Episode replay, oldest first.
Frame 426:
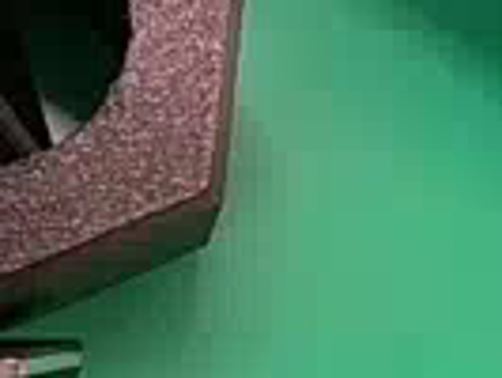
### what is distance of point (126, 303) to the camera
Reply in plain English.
That's 19.5 centimetres.

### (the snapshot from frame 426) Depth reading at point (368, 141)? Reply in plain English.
About 21.9 centimetres.

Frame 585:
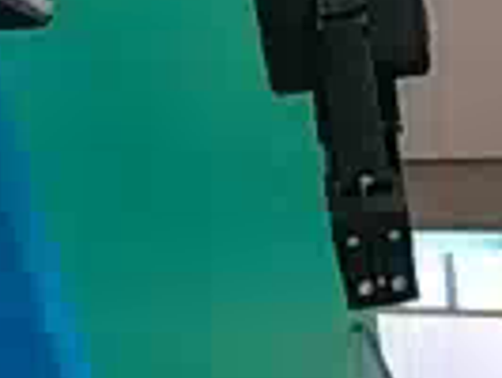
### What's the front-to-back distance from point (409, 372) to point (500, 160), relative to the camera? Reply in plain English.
That's about 114.0 centimetres.

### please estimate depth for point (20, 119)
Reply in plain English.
It's about 51.9 centimetres away.

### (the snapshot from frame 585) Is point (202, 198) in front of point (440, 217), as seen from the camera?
Yes.

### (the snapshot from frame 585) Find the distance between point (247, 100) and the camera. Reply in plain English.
Somewhere near 80.0 centimetres.

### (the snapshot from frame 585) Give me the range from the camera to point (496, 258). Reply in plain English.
Its depth is about 304.5 centimetres.

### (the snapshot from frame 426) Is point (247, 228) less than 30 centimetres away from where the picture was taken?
Yes.

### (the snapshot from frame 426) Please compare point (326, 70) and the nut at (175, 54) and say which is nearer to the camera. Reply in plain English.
Pretty sure it's the nut at (175, 54).

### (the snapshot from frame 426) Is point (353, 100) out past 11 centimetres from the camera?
Yes.

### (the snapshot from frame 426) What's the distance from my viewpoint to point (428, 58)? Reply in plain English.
22.9 centimetres or so.

